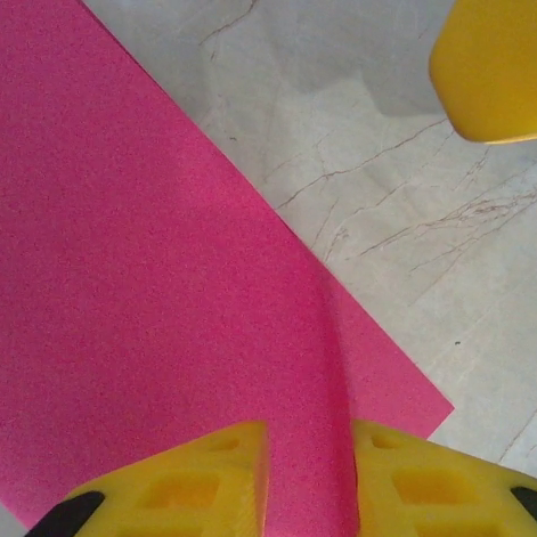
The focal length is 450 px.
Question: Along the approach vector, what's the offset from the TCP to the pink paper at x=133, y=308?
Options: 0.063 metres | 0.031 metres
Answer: 0.031 metres

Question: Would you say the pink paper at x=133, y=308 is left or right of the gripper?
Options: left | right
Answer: left

